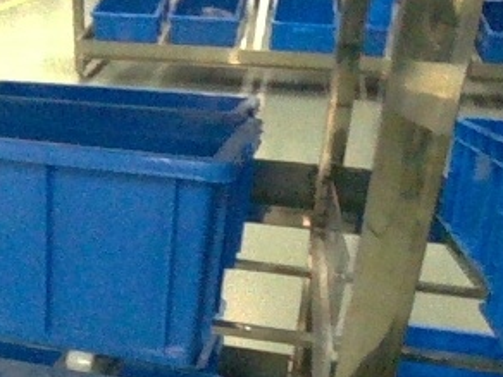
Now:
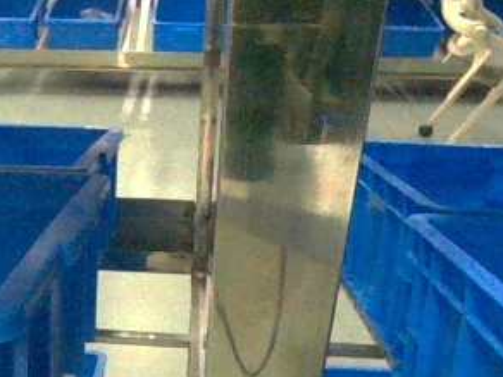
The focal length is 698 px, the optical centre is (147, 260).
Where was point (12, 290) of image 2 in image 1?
[223, 156]
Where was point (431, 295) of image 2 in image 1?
out of view
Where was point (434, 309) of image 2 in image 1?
out of view
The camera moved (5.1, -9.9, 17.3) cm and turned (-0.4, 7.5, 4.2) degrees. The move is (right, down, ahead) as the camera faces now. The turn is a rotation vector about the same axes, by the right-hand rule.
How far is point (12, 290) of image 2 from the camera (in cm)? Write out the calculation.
Match in image 1: (223, 156)
Lens distortion: small
Corrected for the turn = (223, 156) rotated by (0.4, -7.5, -4.2) degrees = (123, 150)
Disparity in y = 150 - 290 = -140 px
Pixels from centre = 150 - 260 = -110 px
Depth = (focal length × move down - pixels from centre × move ahead) / disparity = (698 × (-9.9) - (-110) × 17.3) / (-140) = (-6910.2 - (-1903)) / (-140) = -5007.2 / (-140) = 35.8 cm
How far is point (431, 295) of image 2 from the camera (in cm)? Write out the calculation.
Match in image 1: out of view, so can't triangulate
Depth by eye ≈ 49.2 cm
